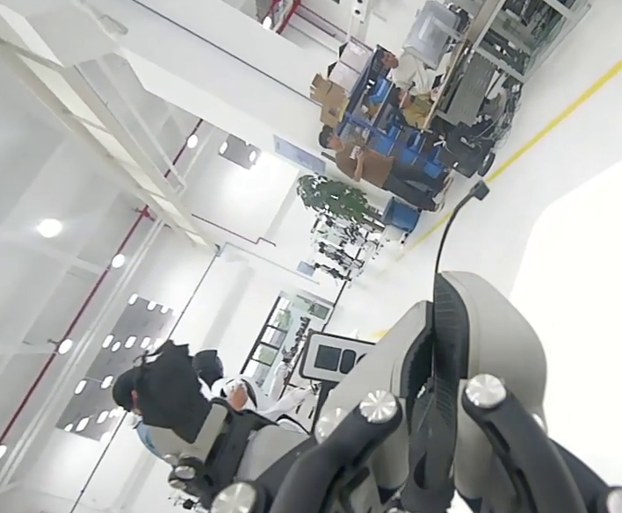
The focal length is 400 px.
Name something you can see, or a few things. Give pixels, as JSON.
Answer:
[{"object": "black zip tie", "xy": [441, 249]}]

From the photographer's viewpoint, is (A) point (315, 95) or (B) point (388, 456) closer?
(B) point (388, 456)

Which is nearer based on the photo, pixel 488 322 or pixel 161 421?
pixel 488 322

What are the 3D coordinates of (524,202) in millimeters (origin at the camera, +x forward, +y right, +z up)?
(2434, 1445, 384)

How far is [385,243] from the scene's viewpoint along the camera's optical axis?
6603 millimetres

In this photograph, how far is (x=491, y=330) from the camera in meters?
0.09

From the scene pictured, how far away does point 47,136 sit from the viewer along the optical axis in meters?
6.42

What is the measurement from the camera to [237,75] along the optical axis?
5254 mm

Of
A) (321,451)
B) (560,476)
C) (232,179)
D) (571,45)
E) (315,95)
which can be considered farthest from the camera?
(232,179)

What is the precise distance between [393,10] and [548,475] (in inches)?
248.71

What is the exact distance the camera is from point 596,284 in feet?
1.33

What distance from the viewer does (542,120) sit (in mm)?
2748

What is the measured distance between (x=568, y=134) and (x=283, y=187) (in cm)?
608.9

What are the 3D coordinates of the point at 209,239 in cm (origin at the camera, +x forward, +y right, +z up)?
(803.5, -166.0, 25.5)

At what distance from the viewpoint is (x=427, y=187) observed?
501.8cm

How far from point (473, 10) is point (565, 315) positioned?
4380 mm

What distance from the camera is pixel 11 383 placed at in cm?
697.8

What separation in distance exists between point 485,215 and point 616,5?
5.488 ft
